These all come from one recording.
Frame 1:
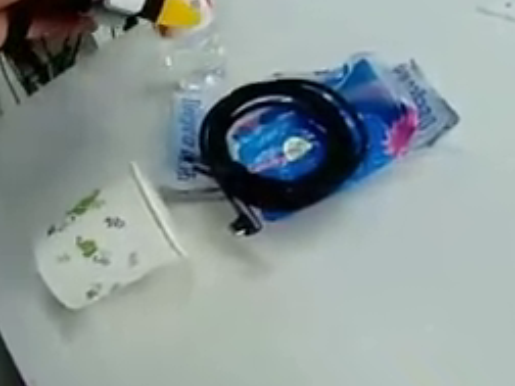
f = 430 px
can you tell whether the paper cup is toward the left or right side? left
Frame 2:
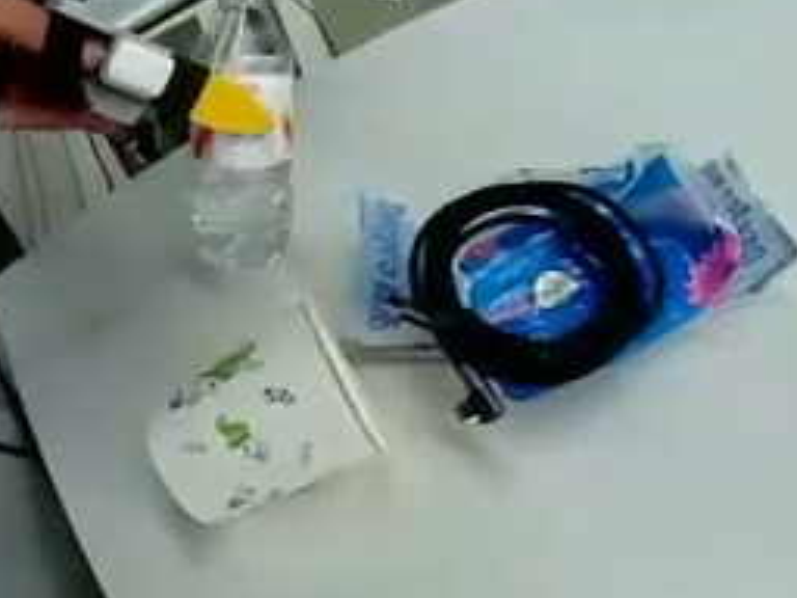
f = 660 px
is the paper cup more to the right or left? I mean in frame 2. left
